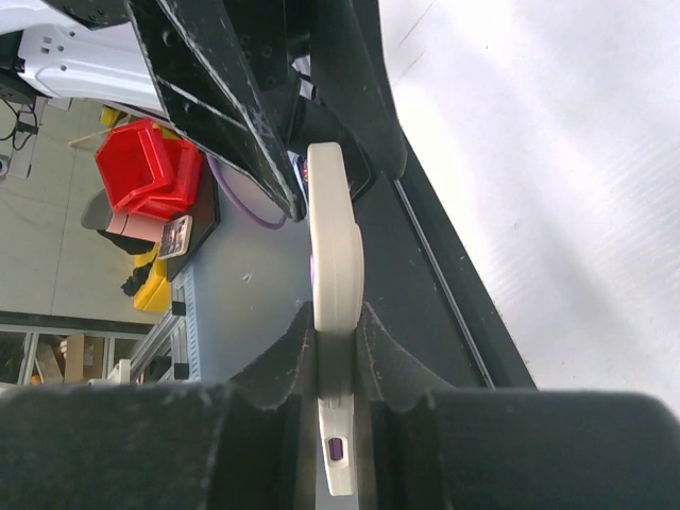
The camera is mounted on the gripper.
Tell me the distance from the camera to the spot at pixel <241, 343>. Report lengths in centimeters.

58 cm.

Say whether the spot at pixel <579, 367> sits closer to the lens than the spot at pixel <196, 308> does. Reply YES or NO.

YES.

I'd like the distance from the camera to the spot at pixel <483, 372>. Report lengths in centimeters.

30 cm.

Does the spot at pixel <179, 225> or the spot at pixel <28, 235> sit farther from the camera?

The spot at pixel <28, 235>.

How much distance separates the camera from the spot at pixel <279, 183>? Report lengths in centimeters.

15 cm.

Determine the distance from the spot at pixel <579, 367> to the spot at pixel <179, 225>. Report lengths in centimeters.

73 cm.

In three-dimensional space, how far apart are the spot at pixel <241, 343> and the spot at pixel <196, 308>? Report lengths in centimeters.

20 cm.

